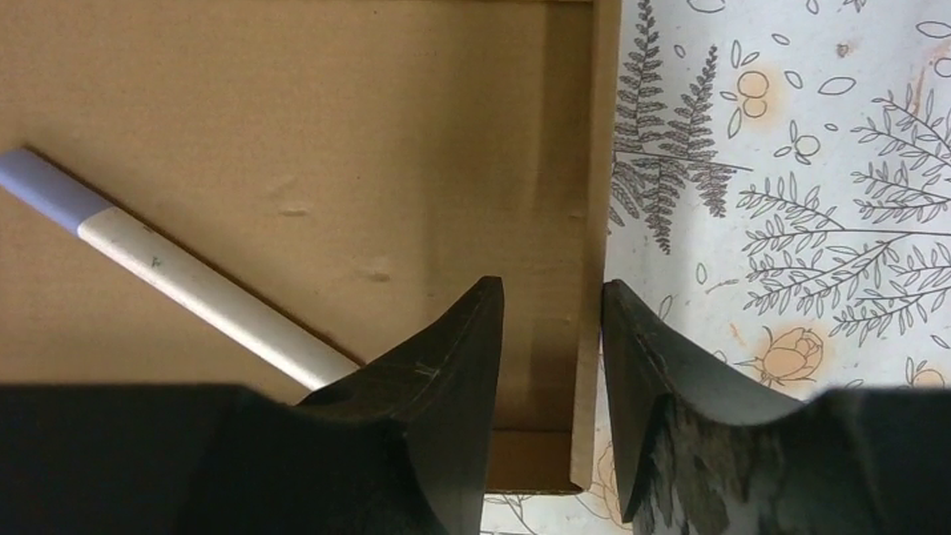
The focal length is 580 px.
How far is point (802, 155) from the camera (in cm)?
17.0
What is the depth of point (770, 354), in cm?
17.8
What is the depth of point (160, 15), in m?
0.160
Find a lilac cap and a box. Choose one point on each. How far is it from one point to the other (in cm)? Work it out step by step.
Lilac cap: pixel (17, 169), depth ≈ 16.3 cm
Box: pixel (310, 69), depth ≈ 16.3 cm
Difference across the image ≈ 8.9 cm
Depth difference = 16.3 - 16.3 = 0.0 cm
Total distance = √(difference across the image² + depth difference²) = √(8.9² + 0.0²) = 8.9 cm
